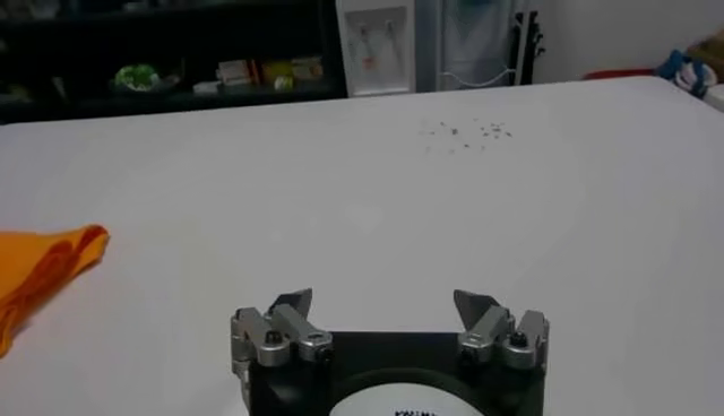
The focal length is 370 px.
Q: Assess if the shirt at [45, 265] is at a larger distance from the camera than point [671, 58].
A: No
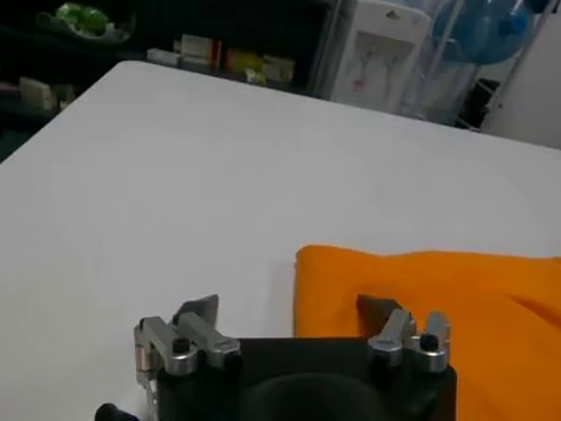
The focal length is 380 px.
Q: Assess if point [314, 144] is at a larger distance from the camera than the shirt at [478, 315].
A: Yes
